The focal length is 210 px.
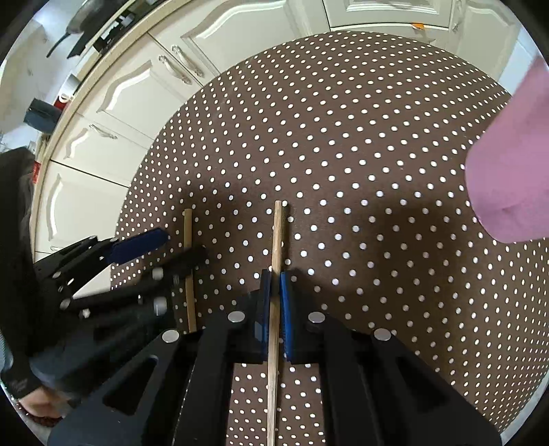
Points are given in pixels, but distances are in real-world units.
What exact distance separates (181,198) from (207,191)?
28mm

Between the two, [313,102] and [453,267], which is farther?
[313,102]

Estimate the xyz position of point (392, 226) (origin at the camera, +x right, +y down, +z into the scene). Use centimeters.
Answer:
(6.8, 0.2, 10.9)

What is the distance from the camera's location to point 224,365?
5.3 centimetres

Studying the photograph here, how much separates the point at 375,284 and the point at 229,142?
0.146 meters

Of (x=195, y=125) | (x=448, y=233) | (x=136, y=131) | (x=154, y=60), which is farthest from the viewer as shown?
(x=136, y=131)

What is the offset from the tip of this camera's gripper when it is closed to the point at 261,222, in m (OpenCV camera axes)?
(-0.009, -0.037, 0.007)

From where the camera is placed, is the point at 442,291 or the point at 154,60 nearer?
the point at 442,291

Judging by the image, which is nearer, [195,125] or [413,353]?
[413,353]

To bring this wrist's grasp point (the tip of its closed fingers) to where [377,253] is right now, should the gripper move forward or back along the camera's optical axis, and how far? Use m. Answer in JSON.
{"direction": "back", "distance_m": 0.020}

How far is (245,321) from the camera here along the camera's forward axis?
0.244ft

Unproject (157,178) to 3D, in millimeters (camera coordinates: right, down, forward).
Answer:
(-115, -44, 183)

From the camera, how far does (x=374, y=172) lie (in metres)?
0.117

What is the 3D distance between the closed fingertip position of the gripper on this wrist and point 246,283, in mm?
20

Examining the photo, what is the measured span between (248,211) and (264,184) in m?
0.021

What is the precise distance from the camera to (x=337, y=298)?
0.371 feet

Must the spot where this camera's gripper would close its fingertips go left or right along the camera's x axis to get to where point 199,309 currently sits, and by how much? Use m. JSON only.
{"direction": "left", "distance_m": 0.057}

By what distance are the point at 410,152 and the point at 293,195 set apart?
0.083 meters

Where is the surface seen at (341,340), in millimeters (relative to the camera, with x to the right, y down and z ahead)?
(24, 41, 64)

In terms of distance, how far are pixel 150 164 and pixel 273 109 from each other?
142 mm

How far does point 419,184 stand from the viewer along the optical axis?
0.105 m

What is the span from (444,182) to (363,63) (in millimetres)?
117

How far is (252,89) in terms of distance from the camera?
0.160m

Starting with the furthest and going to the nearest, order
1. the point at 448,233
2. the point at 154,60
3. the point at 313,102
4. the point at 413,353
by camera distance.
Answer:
the point at 154,60 → the point at 313,102 → the point at 448,233 → the point at 413,353

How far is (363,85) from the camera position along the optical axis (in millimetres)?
126

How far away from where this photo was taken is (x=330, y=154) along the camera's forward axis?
128 mm

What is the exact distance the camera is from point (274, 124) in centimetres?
14.6
